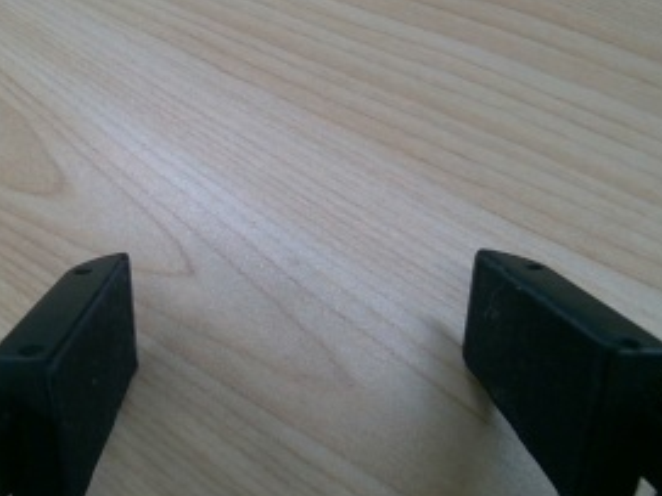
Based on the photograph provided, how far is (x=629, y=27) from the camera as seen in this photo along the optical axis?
17.7 centimetres

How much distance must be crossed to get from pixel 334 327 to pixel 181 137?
6.4cm

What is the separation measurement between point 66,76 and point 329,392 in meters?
0.113

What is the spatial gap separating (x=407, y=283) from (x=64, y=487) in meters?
0.082

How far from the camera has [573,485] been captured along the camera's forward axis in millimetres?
71

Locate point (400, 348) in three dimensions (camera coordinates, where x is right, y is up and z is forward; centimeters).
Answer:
(1.4, -2.1, 11.4)

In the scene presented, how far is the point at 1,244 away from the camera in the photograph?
11.3 cm

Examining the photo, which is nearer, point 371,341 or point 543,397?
point 543,397

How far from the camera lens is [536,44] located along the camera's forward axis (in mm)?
168

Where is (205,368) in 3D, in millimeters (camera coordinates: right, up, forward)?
(-26, -25, 105)

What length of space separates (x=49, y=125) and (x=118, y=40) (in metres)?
0.037

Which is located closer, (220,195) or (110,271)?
(110,271)

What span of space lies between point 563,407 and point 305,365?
0.165 feet

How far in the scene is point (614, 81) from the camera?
163 millimetres

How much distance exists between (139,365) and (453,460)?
0.211 feet

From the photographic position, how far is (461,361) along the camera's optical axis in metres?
0.114

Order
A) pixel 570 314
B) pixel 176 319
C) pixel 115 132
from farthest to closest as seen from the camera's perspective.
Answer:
pixel 115 132 → pixel 176 319 → pixel 570 314

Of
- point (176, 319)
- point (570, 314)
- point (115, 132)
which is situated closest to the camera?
point (570, 314)

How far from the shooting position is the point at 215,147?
0.440 ft

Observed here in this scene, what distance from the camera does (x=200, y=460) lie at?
3.81 inches

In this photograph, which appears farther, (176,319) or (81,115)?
(81,115)

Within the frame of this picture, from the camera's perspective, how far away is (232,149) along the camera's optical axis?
13.4 cm

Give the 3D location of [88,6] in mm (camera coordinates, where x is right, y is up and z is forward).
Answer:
(-76, 76, 157)
